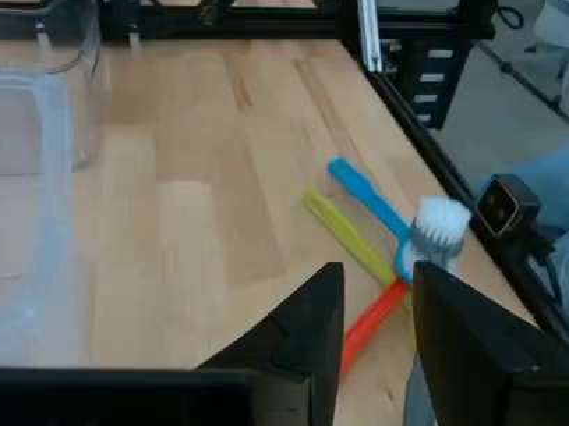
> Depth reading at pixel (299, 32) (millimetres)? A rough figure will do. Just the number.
683
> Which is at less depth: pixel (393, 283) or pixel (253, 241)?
pixel (393, 283)
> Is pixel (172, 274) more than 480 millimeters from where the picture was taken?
no
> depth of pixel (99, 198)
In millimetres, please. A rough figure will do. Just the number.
418
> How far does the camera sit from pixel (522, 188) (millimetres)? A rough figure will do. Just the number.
376
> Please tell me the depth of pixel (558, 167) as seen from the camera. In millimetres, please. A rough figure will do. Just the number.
752
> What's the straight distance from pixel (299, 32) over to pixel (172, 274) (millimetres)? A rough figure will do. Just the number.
468
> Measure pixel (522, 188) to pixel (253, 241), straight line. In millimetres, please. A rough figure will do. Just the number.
241
